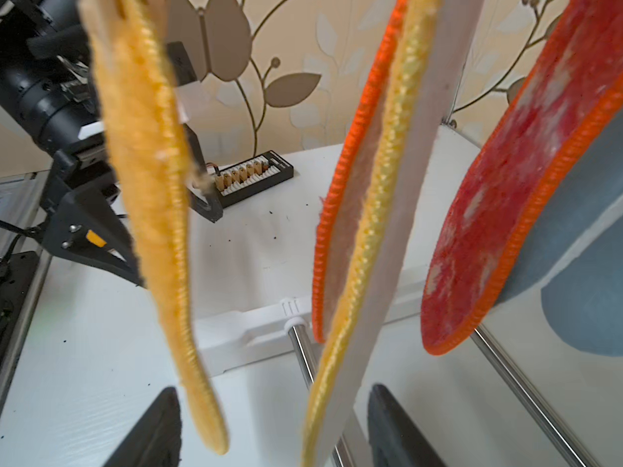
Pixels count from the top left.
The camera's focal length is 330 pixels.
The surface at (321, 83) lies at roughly 62.8 cm from the camera.
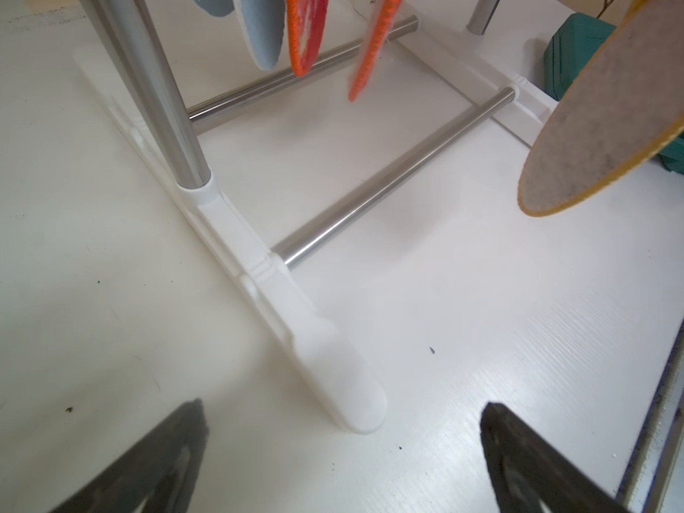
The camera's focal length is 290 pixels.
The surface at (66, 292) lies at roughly 21.0 cm from the camera.
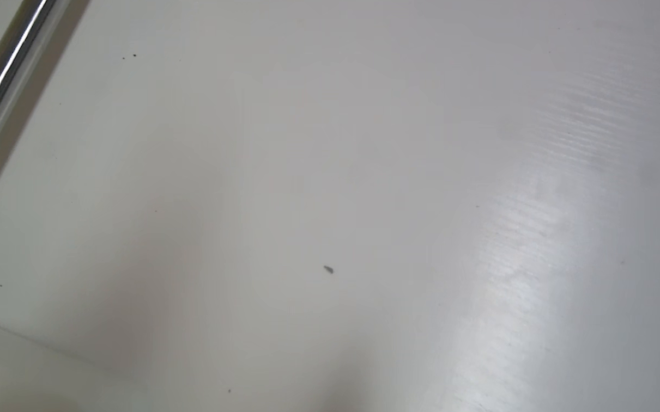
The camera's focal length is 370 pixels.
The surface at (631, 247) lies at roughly 17.9 cm from the camera.
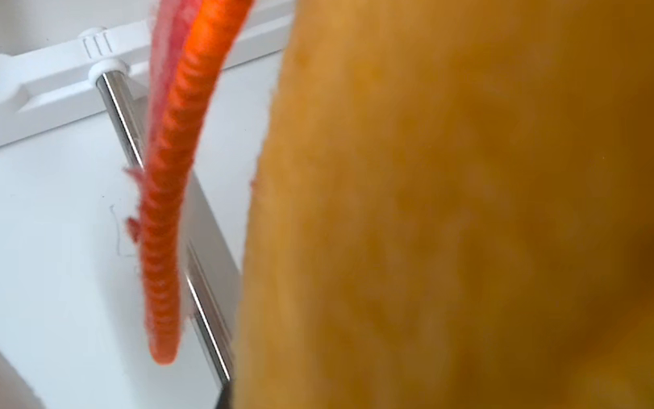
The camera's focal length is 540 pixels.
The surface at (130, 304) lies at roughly 29.5 cm from the camera.
